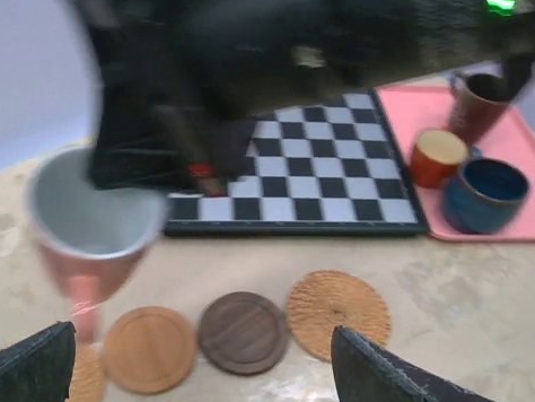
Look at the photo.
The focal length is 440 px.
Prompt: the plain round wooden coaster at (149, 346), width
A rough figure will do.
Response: about 86 mm

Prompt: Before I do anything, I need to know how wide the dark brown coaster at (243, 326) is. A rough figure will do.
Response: about 88 mm

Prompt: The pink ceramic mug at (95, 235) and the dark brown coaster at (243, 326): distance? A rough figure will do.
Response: about 215 mm

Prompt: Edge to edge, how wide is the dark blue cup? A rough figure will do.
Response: about 81 mm

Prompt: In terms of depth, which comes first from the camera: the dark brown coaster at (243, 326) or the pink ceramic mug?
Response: the pink ceramic mug

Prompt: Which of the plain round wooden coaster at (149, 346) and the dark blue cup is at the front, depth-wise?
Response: the plain round wooden coaster

